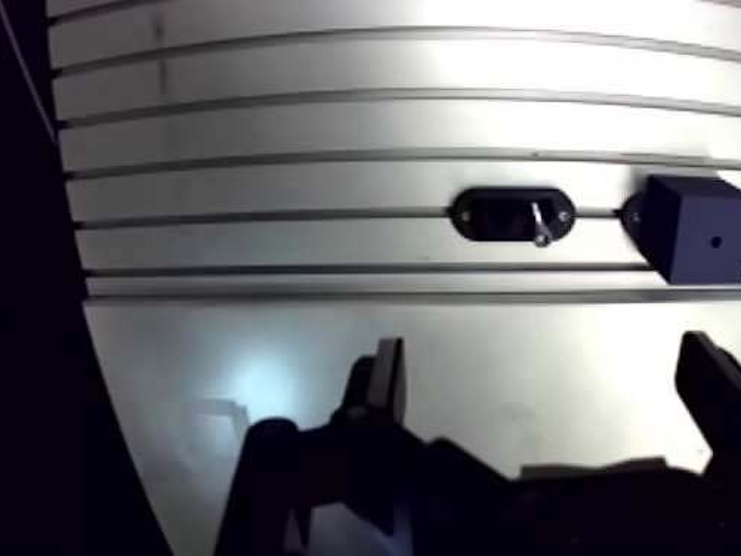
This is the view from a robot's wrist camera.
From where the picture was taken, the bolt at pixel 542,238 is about 17.1 inches away.
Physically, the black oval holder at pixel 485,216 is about 4.2 inches in length.
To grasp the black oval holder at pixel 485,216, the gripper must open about 1.8 inches.
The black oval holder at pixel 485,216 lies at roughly 18.0 inches from the camera.
